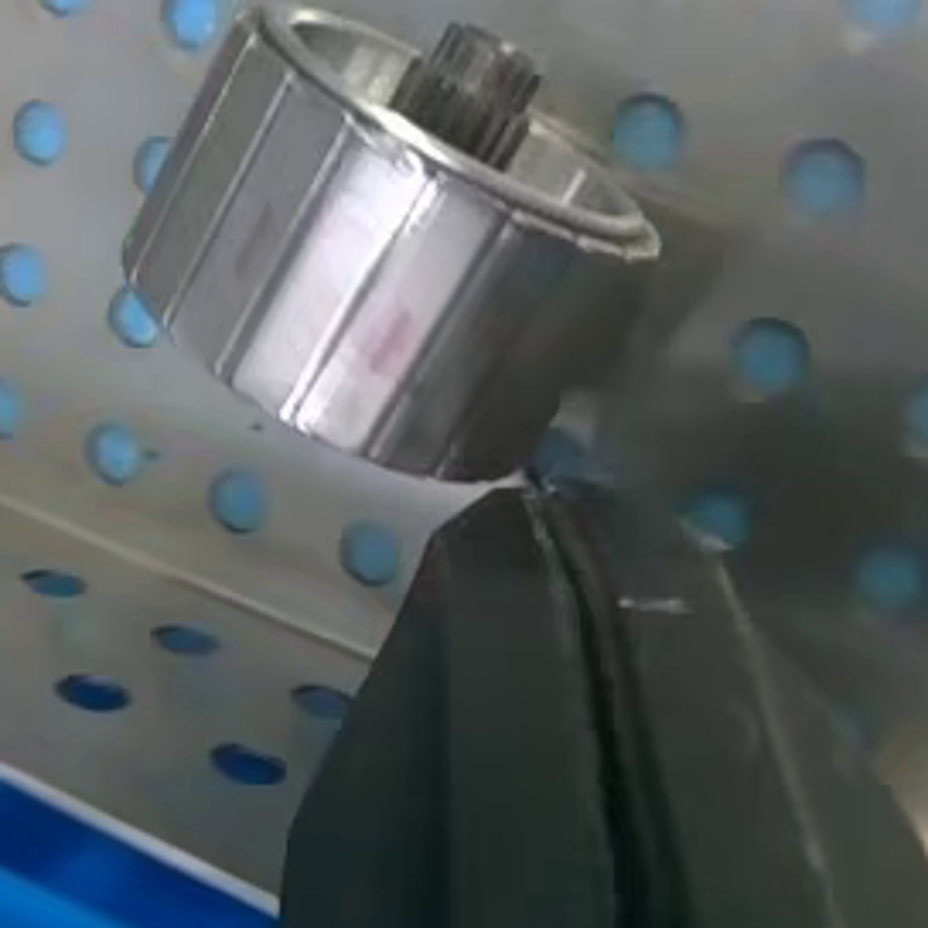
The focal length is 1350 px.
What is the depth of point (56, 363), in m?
0.144
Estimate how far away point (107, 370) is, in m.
0.142
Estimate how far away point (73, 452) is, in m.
0.145
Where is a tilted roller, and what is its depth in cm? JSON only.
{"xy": [390, 233], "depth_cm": 8.5}
